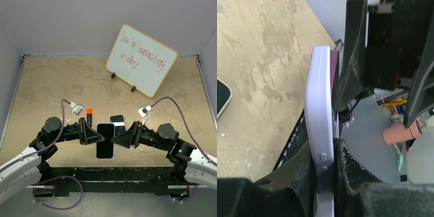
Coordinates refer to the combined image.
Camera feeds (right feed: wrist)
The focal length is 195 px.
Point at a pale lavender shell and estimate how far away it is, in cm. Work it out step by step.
Pixel: (319, 90)
Endpoints: (307, 131), (333, 131)
Span in pixels = 333 - 307 = 26 px
Physical span ≈ 1.2 cm
Depth = focal length · physical span / span in pixels = 195 · 1.2 / 26 = 9.0 cm
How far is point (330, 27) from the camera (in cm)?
70.2
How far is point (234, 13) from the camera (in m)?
0.366
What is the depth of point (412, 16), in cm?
19.2
